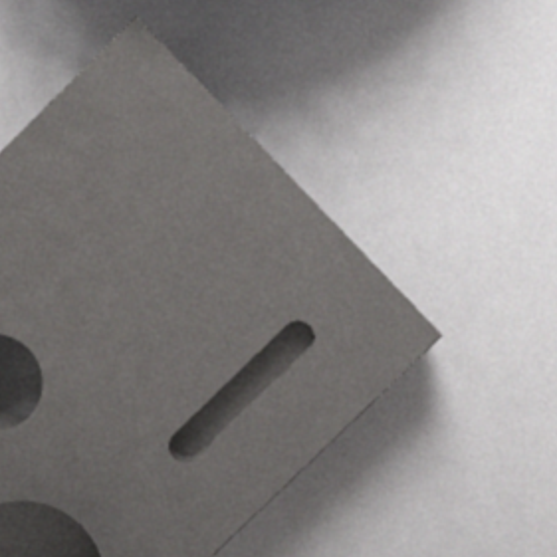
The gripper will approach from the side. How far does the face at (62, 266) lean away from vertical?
90 degrees
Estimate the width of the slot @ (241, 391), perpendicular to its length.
0.4 inches
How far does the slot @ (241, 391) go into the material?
0.3 inches
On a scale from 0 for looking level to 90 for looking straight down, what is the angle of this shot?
89 degrees
